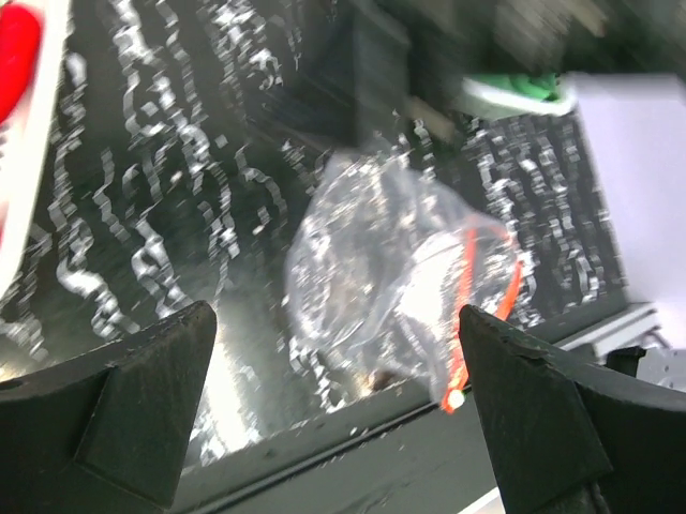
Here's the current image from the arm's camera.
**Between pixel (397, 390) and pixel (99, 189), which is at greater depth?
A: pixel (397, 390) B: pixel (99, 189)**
A

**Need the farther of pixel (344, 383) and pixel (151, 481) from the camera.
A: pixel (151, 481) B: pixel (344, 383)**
B

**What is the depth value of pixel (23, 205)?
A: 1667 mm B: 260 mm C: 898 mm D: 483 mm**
B

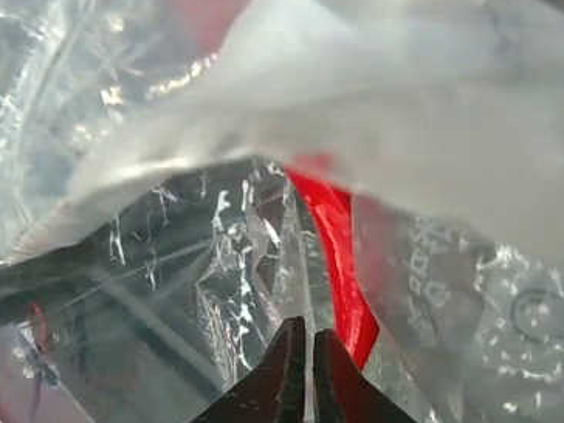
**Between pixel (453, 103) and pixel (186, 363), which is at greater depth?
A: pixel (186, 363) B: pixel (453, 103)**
A

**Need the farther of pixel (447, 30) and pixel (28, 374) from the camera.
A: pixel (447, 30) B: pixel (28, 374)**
B

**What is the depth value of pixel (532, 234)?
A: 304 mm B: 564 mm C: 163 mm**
C

